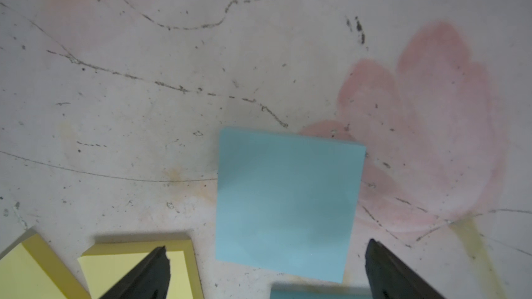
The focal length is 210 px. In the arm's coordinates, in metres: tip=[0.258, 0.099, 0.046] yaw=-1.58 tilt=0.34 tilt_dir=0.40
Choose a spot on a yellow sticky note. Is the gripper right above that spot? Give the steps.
Yellow sticky note: at (108, 260)
Spot straight below the gripper: (273, 225)
Gap right in the image: about -0.111 m
Gap up in the image: about -0.034 m
Image right, in the arm's axes = (cos(yaw), sin(yaw)) = (cos(-1.58), sin(-1.58)) = (-0.009, -1.000)
Image up, in the arm's axes = (-sin(yaw), cos(yaw)) = (1.000, -0.009)
Move = gap right * image right + gap up * image up = -0.111 * (-0.009, -1.000) + (-0.034) * (1.000, -0.009) = (-0.033, 0.111) m
New position = tip + move = (0.258, 0.099) + (-0.033, 0.111) = (0.225, 0.210) m
Distance to move = sqrt((-0.033)^2 + 0.111^2) = 0.116 m
Lined up (within 0.02 m)? 0.116 >= 0.02, so no
